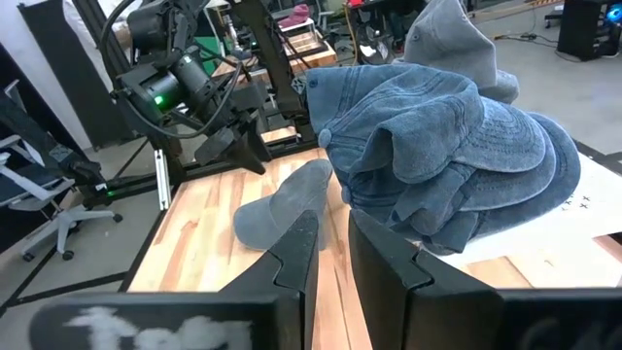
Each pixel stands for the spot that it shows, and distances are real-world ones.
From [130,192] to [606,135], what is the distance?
2.443 m

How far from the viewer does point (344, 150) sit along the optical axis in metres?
0.261

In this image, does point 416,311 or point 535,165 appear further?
point 535,165

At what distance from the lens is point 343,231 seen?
0.543m

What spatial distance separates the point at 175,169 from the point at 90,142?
4040 mm

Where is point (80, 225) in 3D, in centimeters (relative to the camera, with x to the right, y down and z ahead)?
(-188.2, 44.5, 257.1)

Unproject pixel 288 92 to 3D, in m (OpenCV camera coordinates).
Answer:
(-0.049, -0.179, 0.725)

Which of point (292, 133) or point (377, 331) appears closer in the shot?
point (377, 331)

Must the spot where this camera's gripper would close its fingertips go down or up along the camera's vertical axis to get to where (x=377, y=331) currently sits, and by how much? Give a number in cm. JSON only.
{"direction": "down", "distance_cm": 2.2}

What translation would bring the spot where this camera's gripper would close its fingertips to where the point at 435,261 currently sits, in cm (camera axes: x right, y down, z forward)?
(1.7, 0.1, -3.9)

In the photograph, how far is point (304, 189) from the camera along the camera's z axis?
1.708 feet

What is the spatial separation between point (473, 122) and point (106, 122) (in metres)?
4.549

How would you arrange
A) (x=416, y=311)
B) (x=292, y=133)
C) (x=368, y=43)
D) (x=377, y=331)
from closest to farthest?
(x=416, y=311) < (x=377, y=331) < (x=292, y=133) < (x=368, y=43)

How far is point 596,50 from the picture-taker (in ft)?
8.645

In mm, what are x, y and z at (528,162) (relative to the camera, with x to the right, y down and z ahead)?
(183, -7, 262)

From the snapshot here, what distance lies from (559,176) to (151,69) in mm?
464

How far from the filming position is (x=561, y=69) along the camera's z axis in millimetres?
2687

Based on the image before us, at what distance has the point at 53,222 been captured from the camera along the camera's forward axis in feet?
7.983

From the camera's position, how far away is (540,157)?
10.69 inches

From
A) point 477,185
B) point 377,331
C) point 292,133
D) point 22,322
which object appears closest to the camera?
point 377,331

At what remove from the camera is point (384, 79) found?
0.978ft

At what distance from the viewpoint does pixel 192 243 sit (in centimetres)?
62.5

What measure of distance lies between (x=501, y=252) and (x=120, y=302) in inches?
11.86

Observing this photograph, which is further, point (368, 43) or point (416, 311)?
point (368, 43)

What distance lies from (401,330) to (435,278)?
0.014 metres

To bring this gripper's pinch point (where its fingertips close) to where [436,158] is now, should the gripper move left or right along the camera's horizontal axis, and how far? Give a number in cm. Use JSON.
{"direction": "right", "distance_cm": 7.1}

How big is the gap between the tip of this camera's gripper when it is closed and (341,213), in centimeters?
48.3
